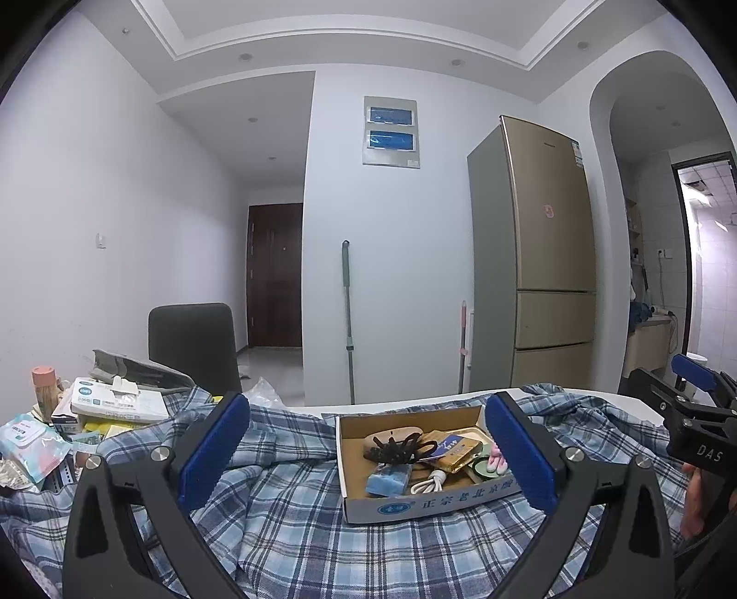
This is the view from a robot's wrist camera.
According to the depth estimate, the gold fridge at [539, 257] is 103.3 centimeters from the camera.
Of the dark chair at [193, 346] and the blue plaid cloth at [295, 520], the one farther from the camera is the dark chair.
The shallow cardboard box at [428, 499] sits 22.3 centimeters from the camera.
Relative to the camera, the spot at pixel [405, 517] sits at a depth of 22.5 centimeters.
